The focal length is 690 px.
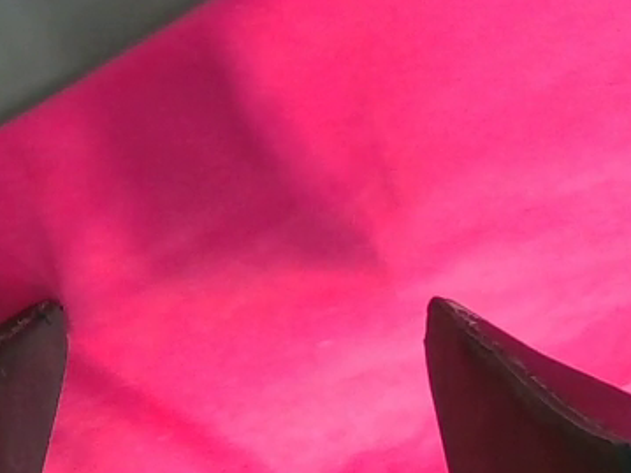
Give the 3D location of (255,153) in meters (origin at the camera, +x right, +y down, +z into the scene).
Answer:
(-0.012, -0.017, 0.137)

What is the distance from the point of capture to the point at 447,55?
13.6 cm

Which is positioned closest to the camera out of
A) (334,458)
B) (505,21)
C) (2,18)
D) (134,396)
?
(2,18)

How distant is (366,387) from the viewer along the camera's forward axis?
0.606ft

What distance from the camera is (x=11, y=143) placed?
12.2 centimetres

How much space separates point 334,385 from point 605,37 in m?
0.10

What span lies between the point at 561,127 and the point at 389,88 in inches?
1.67

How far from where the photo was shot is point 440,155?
14.9cm

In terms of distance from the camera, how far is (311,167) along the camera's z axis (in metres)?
0.14

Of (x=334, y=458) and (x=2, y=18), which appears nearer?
(x=2, y=18)

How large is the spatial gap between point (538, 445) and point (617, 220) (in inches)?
3.80

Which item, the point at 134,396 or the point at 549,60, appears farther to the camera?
the point at 134,396

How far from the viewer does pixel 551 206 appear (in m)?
0.17

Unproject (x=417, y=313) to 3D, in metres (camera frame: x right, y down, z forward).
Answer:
(0.025, 0.019, 0.174)

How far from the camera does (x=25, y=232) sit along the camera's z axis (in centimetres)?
13.2

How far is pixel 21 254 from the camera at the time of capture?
0.441ft

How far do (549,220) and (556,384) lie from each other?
0.08 meters

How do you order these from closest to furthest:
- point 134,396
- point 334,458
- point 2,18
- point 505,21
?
point 2,18
point 505,21
point 134,396
point 334,458

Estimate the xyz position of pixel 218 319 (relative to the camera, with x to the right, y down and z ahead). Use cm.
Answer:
(-2.3, 1.9, 15.8)

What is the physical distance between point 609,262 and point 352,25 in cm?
9.8

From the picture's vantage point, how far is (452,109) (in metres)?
0.14

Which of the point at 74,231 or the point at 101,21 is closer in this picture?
the point at 101,21
